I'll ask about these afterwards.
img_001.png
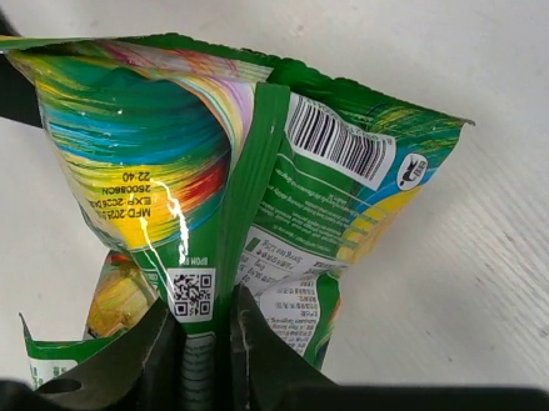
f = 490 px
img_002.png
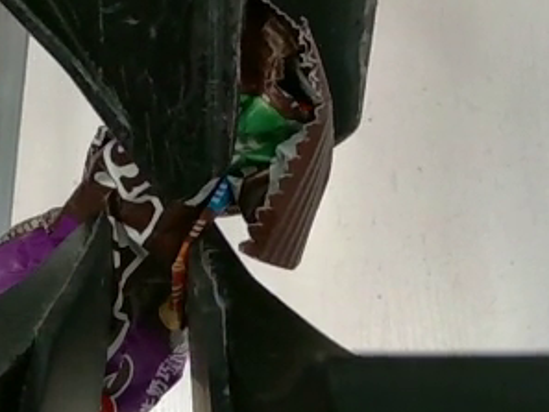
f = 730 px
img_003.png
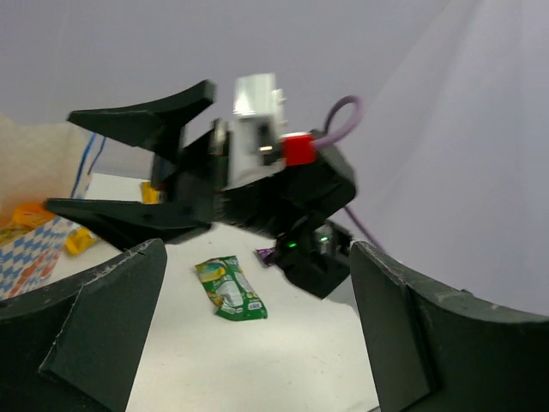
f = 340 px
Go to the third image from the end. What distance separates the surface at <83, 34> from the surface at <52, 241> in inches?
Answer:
5.3 inches.
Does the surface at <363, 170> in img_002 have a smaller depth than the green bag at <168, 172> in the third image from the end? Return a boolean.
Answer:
False
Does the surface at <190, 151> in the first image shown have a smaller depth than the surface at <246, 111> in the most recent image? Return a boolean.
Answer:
True
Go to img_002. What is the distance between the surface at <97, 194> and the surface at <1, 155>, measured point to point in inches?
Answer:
12.1 inches.
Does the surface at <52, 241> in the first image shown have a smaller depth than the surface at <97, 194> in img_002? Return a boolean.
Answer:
False
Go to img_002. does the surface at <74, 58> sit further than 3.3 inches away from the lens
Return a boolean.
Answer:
True
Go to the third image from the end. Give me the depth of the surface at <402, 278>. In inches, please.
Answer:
8.8 inches.
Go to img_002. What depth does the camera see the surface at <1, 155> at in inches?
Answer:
16.0 inches.
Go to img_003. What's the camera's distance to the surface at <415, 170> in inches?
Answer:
36.3 inches.
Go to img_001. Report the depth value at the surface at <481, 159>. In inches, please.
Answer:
8.7 inches.
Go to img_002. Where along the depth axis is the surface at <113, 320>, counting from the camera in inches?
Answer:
5.3 inches.
